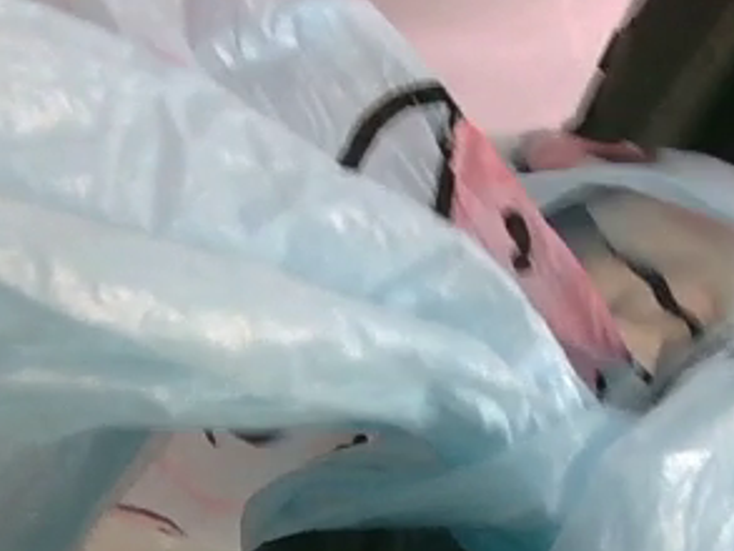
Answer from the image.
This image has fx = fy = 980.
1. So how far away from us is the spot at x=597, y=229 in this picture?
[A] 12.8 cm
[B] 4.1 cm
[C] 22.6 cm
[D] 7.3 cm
[A]
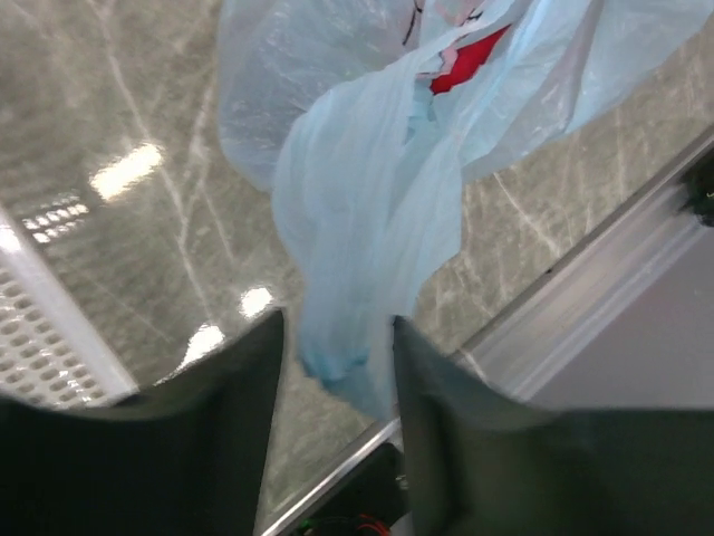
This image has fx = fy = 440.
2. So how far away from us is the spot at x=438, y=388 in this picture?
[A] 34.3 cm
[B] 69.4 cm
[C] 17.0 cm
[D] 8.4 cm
[D]
